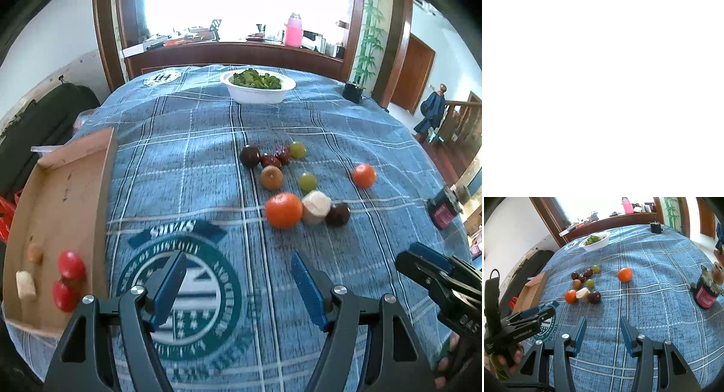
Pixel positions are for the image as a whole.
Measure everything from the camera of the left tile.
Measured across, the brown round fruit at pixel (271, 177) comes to 0.027 m.
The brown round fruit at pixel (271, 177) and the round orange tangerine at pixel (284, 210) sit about 0.047 m from each other.
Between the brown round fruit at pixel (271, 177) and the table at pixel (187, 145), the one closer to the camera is the brown round fruit.
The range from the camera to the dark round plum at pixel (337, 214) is 0.173 m.
